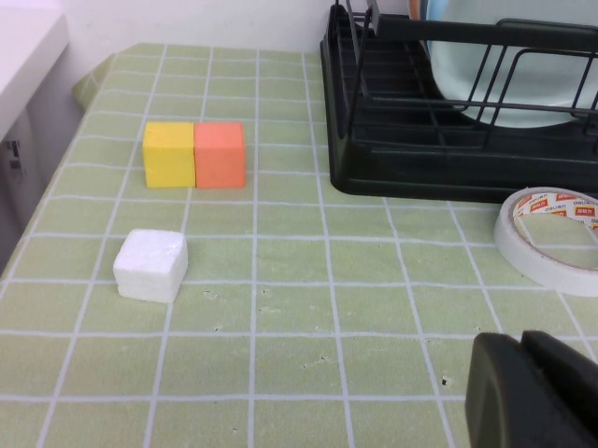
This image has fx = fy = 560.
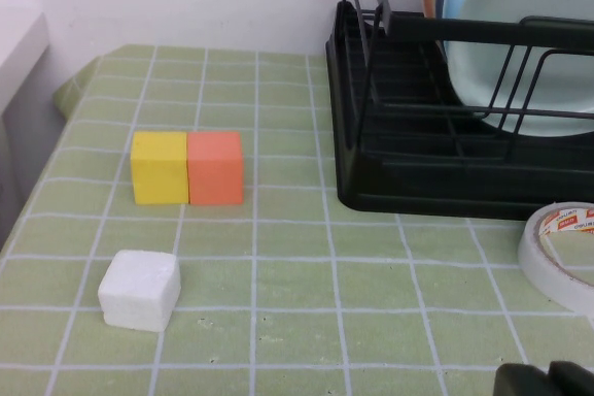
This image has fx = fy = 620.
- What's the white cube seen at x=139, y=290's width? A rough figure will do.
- roughly 43 millimetres
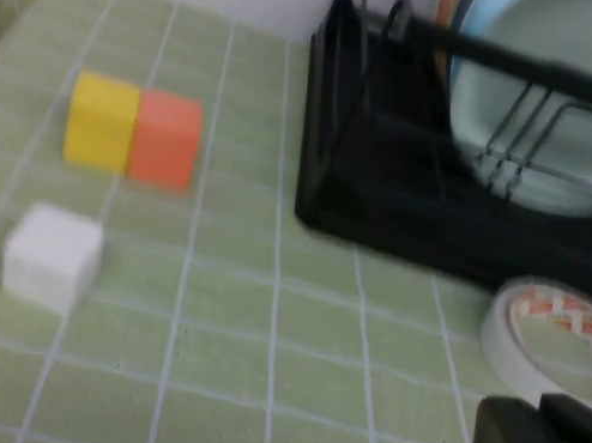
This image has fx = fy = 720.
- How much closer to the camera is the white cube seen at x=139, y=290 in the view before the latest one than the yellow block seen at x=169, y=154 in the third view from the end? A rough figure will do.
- 86 millimetres
